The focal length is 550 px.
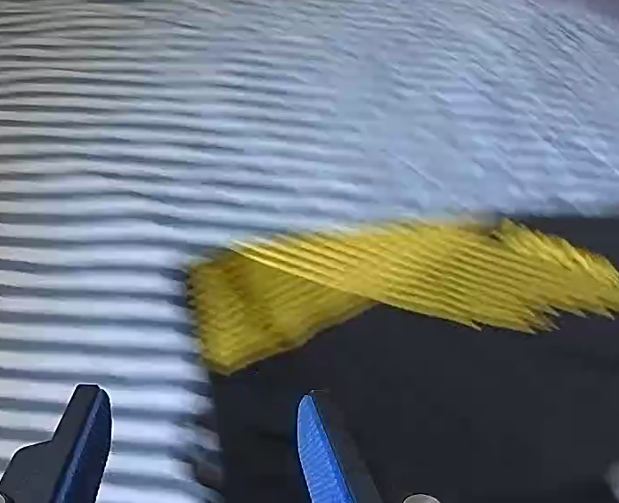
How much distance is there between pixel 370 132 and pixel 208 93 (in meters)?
0.15

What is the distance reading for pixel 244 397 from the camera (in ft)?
1.07

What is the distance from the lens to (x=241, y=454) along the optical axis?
0.30 metres

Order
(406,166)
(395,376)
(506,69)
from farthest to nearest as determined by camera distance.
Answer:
(506,69) > (406,166) > (395,376)

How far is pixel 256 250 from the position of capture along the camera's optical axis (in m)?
0.40

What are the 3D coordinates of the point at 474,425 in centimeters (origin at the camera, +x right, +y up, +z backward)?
(11.0, -11.1, -33.4)

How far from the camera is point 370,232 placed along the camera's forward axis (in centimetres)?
42.1

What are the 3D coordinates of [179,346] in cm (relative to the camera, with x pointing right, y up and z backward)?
(-8.3, -6.2, -34.3)

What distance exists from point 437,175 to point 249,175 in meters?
0.17

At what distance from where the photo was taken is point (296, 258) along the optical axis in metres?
0.40

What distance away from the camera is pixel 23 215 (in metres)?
0.38

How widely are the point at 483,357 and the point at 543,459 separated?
85mm

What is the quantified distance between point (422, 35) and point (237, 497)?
0.55 m

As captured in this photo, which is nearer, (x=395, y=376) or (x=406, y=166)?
(x=395, y=376)

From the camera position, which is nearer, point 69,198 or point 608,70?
point 69,198

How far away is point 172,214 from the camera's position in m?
0.40

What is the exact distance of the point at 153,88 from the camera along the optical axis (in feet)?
1.60

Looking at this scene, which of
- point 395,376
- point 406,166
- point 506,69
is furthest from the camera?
point 506,69

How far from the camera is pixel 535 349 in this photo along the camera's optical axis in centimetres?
37.8

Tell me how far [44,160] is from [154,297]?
16.9 centimetres

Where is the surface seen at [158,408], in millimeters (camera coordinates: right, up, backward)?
(-90, -97, -317)

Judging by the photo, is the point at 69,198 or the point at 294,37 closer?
the point at 69,198

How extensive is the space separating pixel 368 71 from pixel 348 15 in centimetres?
11.8
